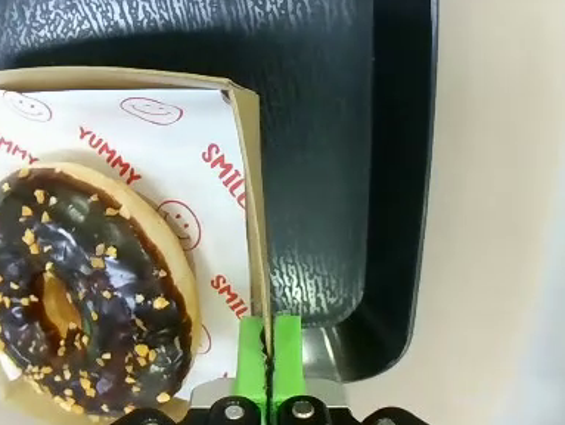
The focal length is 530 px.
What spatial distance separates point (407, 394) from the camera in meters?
0.30

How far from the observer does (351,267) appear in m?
0.26

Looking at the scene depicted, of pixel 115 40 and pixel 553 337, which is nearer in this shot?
pixel 115 40

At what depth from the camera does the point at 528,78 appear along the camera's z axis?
229 mm

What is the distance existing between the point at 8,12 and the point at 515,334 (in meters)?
0.31

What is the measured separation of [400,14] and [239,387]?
15.4 centimetres

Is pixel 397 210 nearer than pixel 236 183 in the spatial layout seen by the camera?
No

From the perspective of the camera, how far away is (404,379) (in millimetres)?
295

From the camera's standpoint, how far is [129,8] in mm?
199

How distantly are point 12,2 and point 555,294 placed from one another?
1.52 metres

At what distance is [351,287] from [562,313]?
1419mm

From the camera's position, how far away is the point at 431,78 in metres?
0.20

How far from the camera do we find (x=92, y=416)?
0.17 m

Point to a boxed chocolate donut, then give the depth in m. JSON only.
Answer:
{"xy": [77, 288], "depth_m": 0.148}

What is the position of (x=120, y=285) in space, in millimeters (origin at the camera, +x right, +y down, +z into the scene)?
(-45, 21, 145)

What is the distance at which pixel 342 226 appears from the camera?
0.25 m

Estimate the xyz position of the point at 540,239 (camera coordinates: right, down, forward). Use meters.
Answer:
(0.138, 0.015, 0.264)

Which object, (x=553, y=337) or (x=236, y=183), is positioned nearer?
(x=236, y=183)
